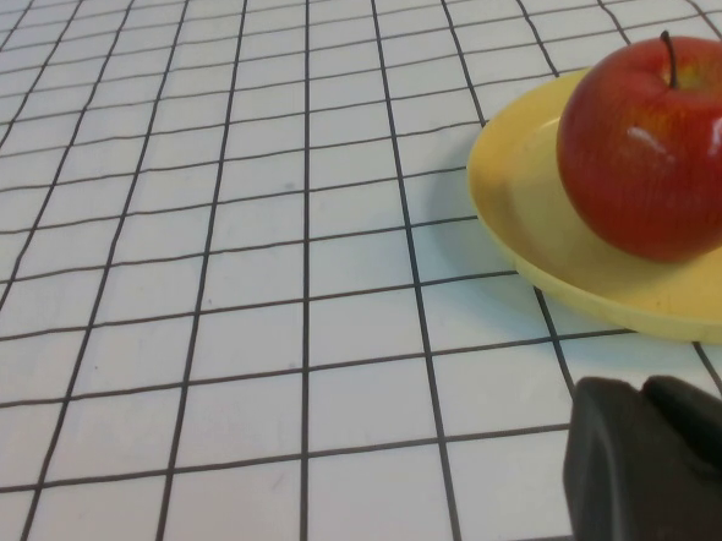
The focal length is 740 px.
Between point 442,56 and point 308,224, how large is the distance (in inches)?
6.69

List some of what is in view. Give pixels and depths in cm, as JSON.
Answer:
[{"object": "yellow plate", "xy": [534, 238], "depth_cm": 32.7}]

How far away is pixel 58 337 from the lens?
33.0 centimetres

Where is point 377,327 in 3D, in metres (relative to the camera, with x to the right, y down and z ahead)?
(0.007, 0.024, 0.306)

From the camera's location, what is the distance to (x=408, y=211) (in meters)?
0.359

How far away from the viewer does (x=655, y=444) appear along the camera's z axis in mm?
90

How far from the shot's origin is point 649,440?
0.091 m

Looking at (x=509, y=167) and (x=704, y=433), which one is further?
(x=509, y=167)

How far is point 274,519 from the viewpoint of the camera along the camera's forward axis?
0.249 m

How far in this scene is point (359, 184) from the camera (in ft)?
1.250

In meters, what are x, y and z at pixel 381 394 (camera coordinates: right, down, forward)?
(0.008, 0.047, 0.280)

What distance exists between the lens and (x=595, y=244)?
0.318 metres

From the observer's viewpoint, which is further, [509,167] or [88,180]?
[88,180]

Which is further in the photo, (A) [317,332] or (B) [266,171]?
(B) [266,171]

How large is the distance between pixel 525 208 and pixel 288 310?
11.9 cm

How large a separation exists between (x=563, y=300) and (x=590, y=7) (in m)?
0.275

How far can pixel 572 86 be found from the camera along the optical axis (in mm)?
381

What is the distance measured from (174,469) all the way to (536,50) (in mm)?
327
